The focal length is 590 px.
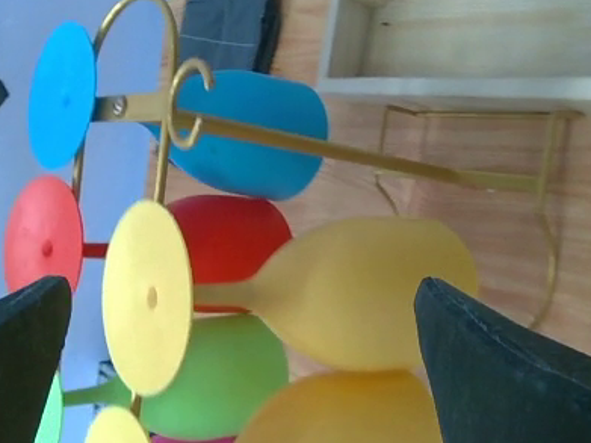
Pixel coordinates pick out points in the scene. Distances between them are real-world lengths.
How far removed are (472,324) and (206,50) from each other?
2.286 ft

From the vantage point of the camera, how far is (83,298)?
0.936m

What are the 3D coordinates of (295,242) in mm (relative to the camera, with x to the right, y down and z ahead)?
(0, 10, 279)

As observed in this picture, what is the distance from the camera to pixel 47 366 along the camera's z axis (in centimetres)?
13.4

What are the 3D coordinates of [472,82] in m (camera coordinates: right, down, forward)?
(0.133, -0.105, 0.449)

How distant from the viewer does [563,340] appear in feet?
1.447

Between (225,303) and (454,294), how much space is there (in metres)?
0.136

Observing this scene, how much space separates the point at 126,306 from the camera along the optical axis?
0.787ft

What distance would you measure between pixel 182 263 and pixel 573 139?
352 millimetres

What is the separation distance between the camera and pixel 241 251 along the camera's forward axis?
37.9cm

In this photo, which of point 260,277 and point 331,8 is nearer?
point 260,277

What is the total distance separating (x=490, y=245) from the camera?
19.18 inches

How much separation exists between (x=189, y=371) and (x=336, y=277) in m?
0.133

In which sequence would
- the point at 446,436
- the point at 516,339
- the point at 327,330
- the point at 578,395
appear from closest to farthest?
1. the point at 578,395
2. the point at 516,339
3. the point at 446,436
4. the point at 327,330

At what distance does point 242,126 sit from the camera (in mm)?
309

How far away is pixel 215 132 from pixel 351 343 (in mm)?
125

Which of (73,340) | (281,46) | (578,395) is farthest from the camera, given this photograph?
(73,340)

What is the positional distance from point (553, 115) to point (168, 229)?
0.348m

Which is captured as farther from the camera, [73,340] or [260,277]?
[73,340]

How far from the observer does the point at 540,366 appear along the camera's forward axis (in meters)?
0.090

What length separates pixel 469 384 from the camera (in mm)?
115

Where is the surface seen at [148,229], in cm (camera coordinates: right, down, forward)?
(-5.7, 0.3, 22.5)

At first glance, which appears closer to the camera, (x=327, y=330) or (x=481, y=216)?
(x=327, y=330)
